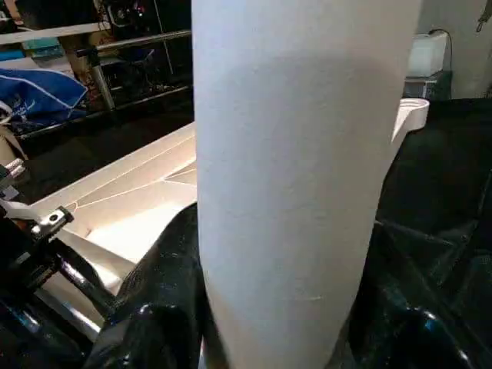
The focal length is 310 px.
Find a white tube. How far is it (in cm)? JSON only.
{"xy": [300, 77], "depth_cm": 5.2}
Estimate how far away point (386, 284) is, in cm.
6.8
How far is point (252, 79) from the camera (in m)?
0.053
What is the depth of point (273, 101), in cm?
5.3
